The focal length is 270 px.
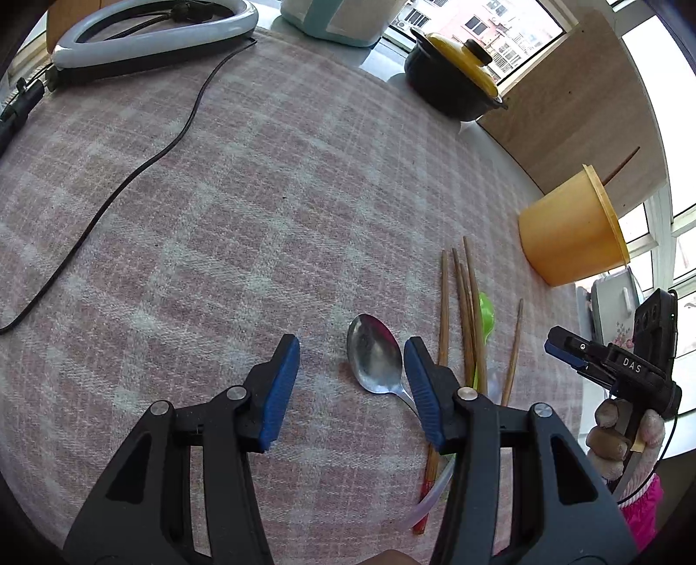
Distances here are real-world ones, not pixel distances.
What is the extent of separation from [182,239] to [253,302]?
2.01 inches

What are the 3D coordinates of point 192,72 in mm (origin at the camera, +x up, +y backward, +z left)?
(172, -149, 133)

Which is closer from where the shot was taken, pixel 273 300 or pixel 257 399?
pixel 257 399

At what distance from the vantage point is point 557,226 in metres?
0.255

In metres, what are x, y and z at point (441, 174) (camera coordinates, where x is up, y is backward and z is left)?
(0.105, -0.255, -0.096)

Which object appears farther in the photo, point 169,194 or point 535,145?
point 535,145

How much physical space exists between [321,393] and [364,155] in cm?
18.0

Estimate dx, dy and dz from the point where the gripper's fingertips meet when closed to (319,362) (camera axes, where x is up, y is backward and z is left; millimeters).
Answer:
(-11, -5, 16)

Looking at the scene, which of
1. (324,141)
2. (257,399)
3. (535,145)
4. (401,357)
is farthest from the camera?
(535,145)

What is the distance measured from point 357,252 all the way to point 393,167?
0.097 m

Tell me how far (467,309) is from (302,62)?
0.295 meters

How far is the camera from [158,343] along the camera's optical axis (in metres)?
0.099

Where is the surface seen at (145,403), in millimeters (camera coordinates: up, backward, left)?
(-59, -86, 94)

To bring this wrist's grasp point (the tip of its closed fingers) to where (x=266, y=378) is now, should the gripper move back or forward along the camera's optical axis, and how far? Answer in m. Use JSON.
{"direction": "back", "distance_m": 0.046}

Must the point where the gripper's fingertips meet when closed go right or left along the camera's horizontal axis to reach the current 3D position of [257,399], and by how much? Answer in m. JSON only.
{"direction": "left", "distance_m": 0.029}

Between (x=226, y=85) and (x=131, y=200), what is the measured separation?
0.128m

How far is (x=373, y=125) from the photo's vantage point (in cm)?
22.7

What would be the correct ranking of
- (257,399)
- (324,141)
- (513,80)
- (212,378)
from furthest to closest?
(513,80)
(324,141)
(212,378)
(257,399)

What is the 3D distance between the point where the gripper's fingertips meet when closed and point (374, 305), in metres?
0.040

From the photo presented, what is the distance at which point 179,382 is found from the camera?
98 mm

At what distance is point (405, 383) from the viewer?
0.511 feet

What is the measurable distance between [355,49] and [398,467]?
48.4cm

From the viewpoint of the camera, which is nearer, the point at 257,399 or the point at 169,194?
the point at 257,399

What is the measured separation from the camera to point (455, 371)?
7.03 inches

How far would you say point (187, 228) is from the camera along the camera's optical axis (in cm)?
12.2

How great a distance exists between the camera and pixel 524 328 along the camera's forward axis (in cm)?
24.9

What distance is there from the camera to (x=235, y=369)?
4.47 inches
